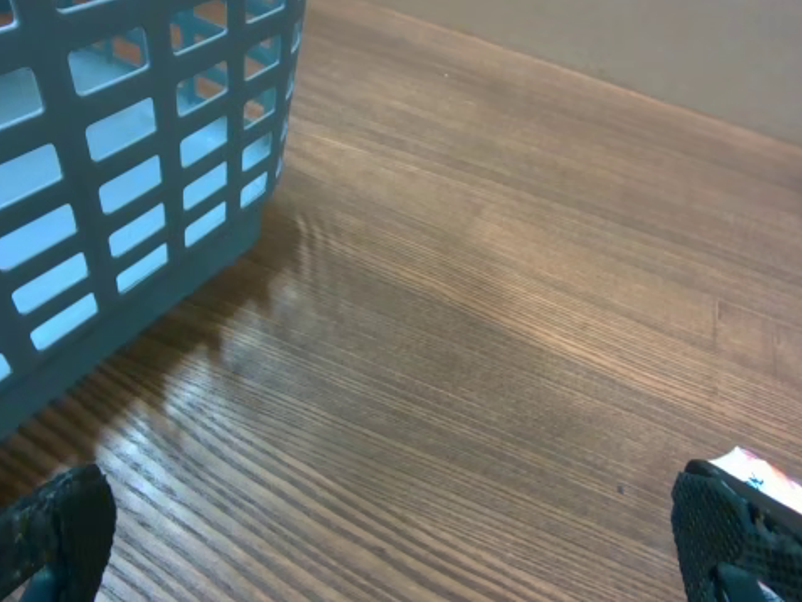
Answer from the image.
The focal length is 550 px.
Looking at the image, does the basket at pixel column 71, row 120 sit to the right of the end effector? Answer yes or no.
No
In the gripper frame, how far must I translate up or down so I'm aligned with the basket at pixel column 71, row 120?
5.1 cm up
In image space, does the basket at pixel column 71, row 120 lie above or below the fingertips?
Above
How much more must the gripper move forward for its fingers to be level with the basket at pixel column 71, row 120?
8.8 cm
